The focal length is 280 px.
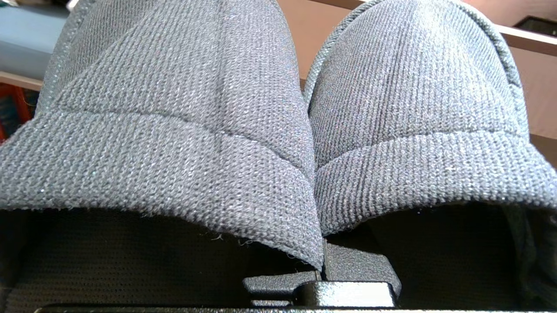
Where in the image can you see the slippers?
[278, 117]

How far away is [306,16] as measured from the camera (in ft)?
1.759

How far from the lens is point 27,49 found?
693 mm

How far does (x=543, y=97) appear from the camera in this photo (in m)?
0.545

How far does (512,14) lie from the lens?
0.904 meters

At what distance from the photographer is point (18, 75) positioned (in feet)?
2.377

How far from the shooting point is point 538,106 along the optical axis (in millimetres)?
555

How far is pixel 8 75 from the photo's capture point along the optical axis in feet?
2.363
